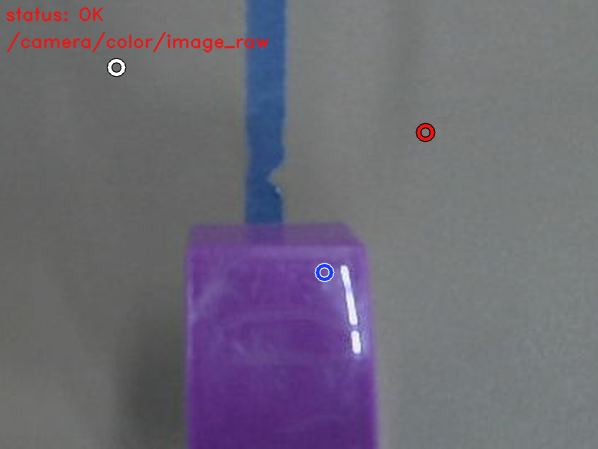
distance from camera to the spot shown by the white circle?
18.9cm
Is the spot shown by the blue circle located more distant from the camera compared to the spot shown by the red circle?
Nope
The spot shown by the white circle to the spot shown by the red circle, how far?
7.8cm
